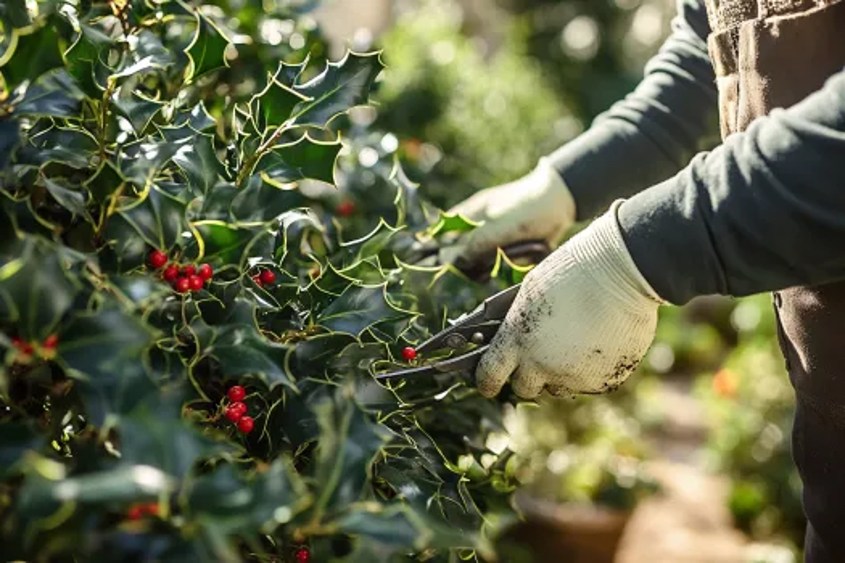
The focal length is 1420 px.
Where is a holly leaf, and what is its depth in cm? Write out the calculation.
Position in the image: (95, 489)
Opposite edges: (18, 499), (173, 480)
Span in pixels = √((173 − 18)² + (499 − 480)²) = 156 px
Physical span ≈ 8.2 cm
Depth = focal length × physical span ÷ span in pixels = 1420 × 8.2 ÷ 156 = 74.6 cm
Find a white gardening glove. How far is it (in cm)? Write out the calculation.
Position in the image: (575, 320)
Opposite edges: (493, 394), (630, 254)
Span in pixels = √((630 − 493)² + (394 − 254)²) = 196 px
Physical span ≈ 15.1 cm
Depth = focal length × physical span ÷ span in pixels = 1420 × 15.1 ÷ 196 = 109.4 cm
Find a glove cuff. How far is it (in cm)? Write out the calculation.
Position in the image: (614, 259)
Opposite edges: (589, 226), (646, 306)
Span in pixels = √((646 − 589)² + (306 − 226)²) = 98 px
Physical span ≈ 7.4 cm
Depth = focal length × physical span ÷ span in pixels = 1420 × 7.4 ÷ 98 = 107.2 cm
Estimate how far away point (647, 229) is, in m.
1.038
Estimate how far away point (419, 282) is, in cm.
114.3
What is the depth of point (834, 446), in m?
1.167
